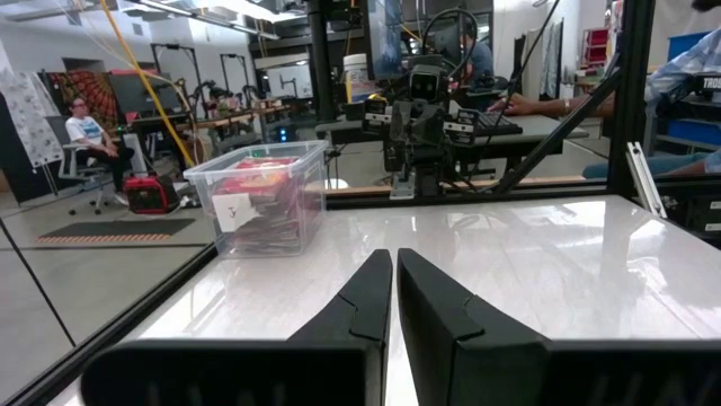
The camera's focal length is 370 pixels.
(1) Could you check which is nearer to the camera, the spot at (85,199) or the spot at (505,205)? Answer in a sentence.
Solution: When the spot at (85,199) and the spot at (505,205) are compared by distance to the camera, the closer is the spot at (505,205).
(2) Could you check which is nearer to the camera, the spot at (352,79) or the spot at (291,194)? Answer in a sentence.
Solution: When the spot at (352,79) and the spot at (291,194) are compared by distance to the camera, the closer is the spot at (291,194).
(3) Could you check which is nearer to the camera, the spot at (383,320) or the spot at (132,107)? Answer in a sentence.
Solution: When the spot at (383,320) and the spot at (132,107) are compared by distance to the camera, the closer is the spot at (383,320).
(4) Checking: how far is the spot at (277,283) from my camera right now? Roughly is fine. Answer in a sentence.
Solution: Looking through the camera, the spot at (277,283) is about 50 cm away.
